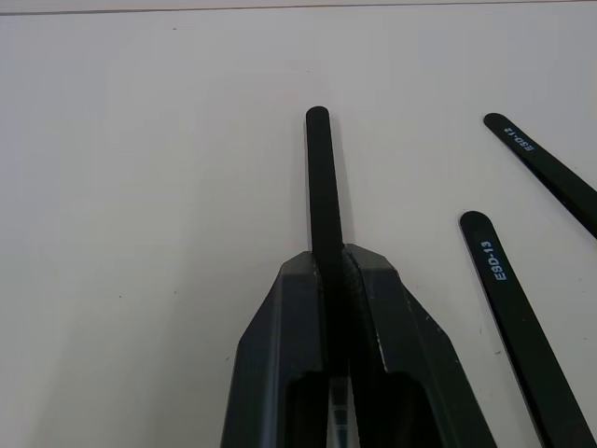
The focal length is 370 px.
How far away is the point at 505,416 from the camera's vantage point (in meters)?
0.074

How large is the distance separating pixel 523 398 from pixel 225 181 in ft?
0.300

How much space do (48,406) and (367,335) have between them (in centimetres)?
6.8

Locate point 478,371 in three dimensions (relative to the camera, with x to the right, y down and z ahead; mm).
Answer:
(39, 33, 80)

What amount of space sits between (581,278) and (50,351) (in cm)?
13.0

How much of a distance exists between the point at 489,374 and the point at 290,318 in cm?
4.8

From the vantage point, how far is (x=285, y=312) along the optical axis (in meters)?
0.066

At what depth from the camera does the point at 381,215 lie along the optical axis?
103 millimetres

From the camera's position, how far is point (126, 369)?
3.12 inches

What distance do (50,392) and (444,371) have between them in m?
0.080

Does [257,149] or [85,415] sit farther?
[257,149]

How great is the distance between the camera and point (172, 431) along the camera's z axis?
7.1 cm

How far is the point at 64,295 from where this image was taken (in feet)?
0.297

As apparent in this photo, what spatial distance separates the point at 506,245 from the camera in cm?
9.8

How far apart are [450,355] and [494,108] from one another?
99 mm

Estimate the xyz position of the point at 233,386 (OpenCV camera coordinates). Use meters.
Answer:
(-0.010, 0.026, 0.058)

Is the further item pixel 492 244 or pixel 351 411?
pixel 492 244

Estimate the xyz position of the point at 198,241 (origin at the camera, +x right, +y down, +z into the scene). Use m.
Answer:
(-0.027, 0.005, 0.098)

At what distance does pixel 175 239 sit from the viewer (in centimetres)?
9.8

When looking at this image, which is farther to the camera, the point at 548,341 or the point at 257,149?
the point at 257,149

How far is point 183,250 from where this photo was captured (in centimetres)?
9.6
